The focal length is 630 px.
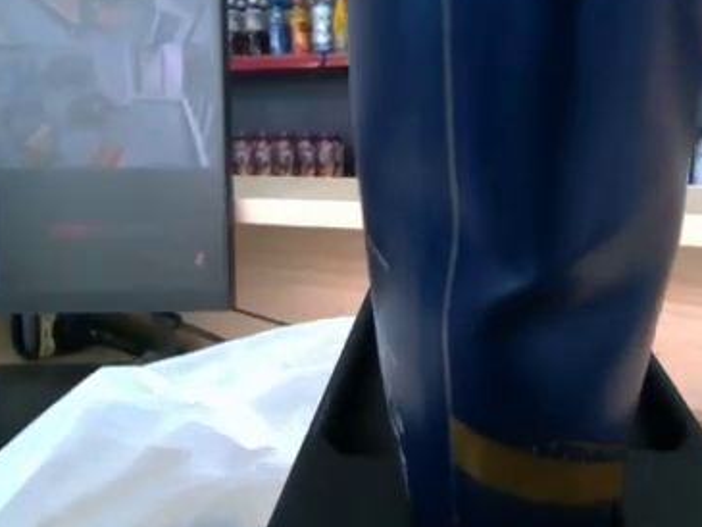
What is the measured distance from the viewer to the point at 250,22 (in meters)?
1.824

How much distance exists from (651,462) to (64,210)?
1.578 ft

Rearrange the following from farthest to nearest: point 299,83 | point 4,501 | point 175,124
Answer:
1. point 299,83
2. point 175,124
3. point 4,501

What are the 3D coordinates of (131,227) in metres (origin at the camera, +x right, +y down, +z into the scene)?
(-0.155, -0.025, 0.476)

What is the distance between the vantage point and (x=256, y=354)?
0.860ft

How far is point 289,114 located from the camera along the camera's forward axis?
200.4 cm

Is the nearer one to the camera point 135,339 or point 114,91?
point 114,91

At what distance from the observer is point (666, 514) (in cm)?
6.6

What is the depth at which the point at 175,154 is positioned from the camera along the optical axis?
1.538 ft

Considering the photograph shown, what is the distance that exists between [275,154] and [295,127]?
19.5 cm

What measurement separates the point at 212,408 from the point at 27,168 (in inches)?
12.68

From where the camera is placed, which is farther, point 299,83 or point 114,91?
point 299,83

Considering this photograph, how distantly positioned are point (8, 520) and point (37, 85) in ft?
1.209

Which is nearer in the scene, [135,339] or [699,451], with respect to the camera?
[699,451]

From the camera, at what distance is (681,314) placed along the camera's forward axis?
46.1 centimetres

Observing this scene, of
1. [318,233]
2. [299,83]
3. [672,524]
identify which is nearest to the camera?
[672,524]

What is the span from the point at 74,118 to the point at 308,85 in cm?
155.2

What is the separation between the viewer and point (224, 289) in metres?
0.468

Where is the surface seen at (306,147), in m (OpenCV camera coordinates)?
(-0.122, -0.332, 1.849)

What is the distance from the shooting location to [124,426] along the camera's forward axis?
235mm

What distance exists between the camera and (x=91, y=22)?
1.550ft

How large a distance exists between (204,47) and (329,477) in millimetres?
438

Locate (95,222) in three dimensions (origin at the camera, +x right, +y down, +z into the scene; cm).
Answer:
(-18.2, -2.9, 48.0)
